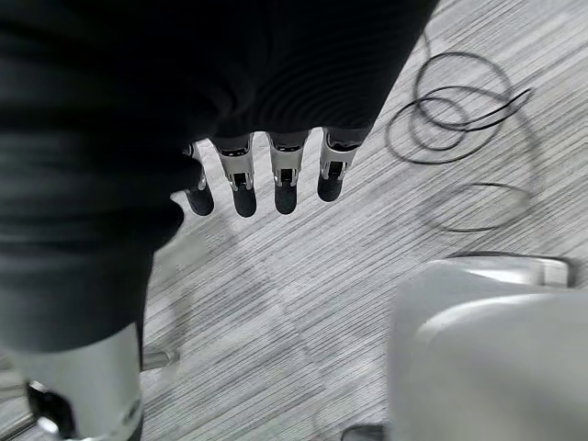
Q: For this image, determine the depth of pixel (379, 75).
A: Roughly 7.3 cm.
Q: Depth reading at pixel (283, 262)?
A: Roughly 69.4 cm.
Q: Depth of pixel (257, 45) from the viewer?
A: Roughly 5.8 cm.
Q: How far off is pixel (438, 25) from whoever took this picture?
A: Roughly 63.2 cm.
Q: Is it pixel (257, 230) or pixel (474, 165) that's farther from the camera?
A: Pixel (257, 230).
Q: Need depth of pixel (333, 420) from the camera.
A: Roughly 61.6 cm.
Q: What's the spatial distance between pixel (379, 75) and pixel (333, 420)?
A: Roughly 69.9 cm.
